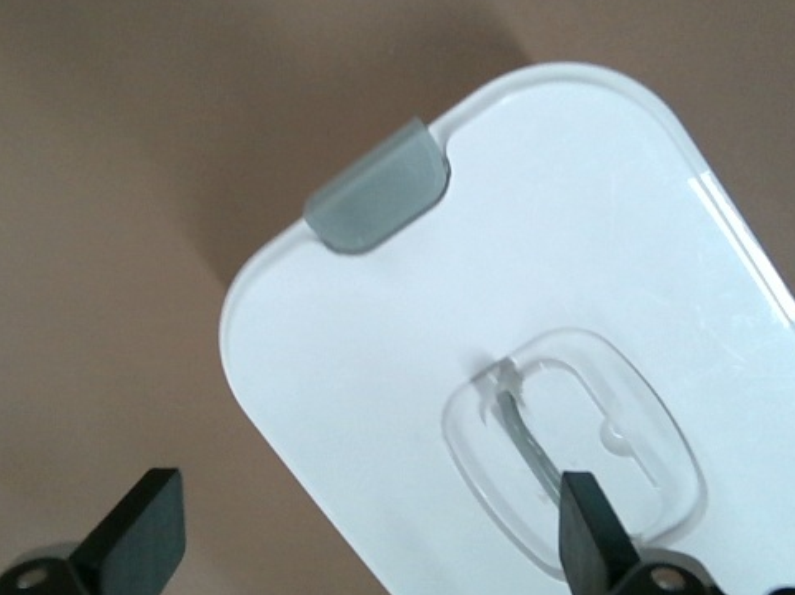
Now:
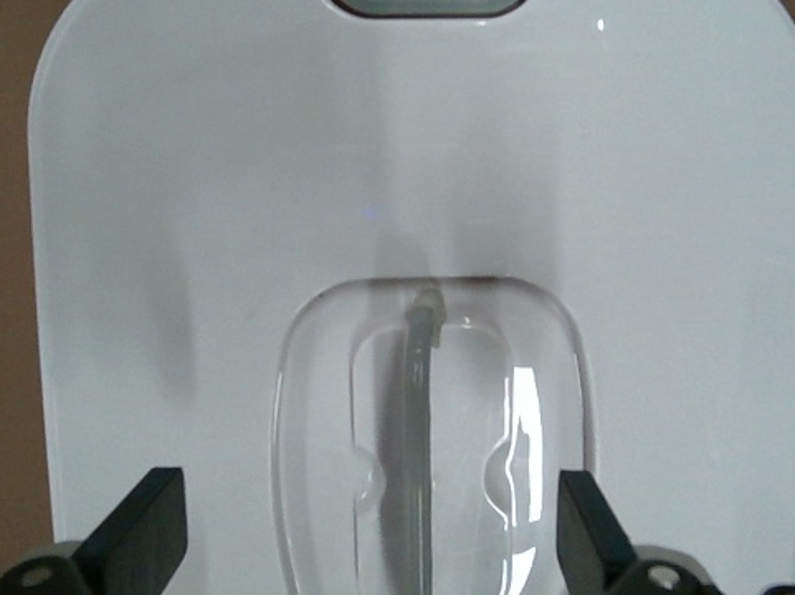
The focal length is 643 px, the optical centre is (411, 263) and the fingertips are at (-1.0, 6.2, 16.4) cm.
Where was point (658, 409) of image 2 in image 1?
[683, 350]
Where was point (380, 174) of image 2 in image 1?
[435, 324]
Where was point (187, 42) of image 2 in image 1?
[292, 327]
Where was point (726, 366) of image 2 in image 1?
[709, 303]
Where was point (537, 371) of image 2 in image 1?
[598, 370]
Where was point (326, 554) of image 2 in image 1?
[541, 531]
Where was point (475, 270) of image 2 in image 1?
[521, 342]
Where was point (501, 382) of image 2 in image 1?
[579, 388]
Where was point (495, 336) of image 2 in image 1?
[560, 366]
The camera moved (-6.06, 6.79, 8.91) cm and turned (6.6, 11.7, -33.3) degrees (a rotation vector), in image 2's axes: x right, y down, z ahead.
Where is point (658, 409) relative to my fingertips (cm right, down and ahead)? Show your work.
Same point in image 1: (683, 350)
Lens distortion: small
Without the rotation = (683, 350) rotated by (-6.6, -11.7, 33.3) degrees = (442, 514)
Shift in x = 442 - 658 = -216 px
Pixels from centre = 442 - 411 = 31 px
Depth = (focal length * move right - pixels from centre * move ahead) / shift = (643 * (-6.06) - 31 * 8.91) / (-216) = (-3896.58 - 276.21) / (-216) = -4172.79 / (-216) = 19.3 cm
Right of the camera = (x - centre x) * depth / focal length = (658 - 411) * 19.3 / 643 = 7.4 cm
Down from the camera = (y - centre y) * depth / focal length = (409 - 263) * 19.3 / 643 = 4.4 cm
From the fingertips = (right, down, depth) - fingertips = (7.4, 4.4, 19.3) - (-1.0, 6.2, 16.4) = (8.4, -1.8, 2.9) cm
If I closed now, would that point be between the fingertips? no
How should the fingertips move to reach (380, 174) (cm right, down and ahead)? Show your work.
Same point in image 1: (435, 324)
Lens distortion: small
Without the rotation = (435, 324) rotated by (-6.6, -11.7, 33.3) degrees = (249, 363)
Shift in y = 363 - 174 = 189 px
Pixels from centre = 363 - 263 = 100 px
Depth = (focal length * move down - pixels from centre * move ahead) / shift = (643 * 6.79 - 100 * 8.91) / 189 = (4365.97 - 891) / 189 = 3474.97 / 189 = 18.4 cm
Right of the camera = (x - centre x) * depth / focal length = (380 - 411) * 18.4 / 643 = -0.9 cm
Down from the camera = (y - centre y) * depth / focal length = (174 - 263) * 18.4 / 643 = -2.5 cm
From the fingertips = (right, down, depth) - fingertips = (-0.9, -2.5, 18.4) - (-1.0, 6.2, 16.4) = (0.1, -8.7, 2.0) cm
If I closed now, would that point be between the fingertips? no
